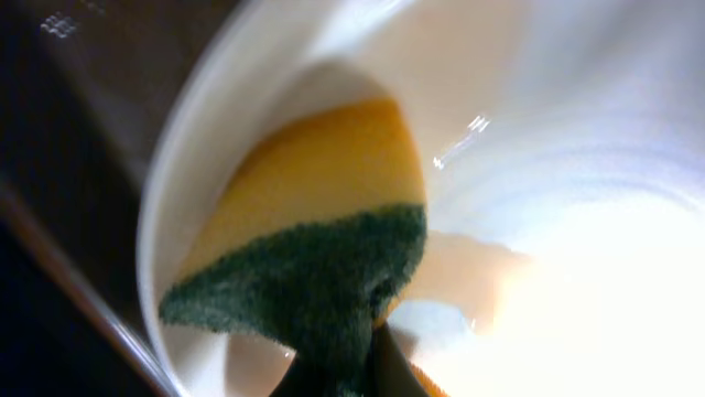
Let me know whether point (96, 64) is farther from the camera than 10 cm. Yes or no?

No

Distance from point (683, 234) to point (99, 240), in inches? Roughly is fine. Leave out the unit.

6

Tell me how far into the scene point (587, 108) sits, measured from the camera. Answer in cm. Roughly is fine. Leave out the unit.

7

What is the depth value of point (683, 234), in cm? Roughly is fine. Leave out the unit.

8

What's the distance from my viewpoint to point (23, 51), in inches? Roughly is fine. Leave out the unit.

3

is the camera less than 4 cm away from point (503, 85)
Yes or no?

No

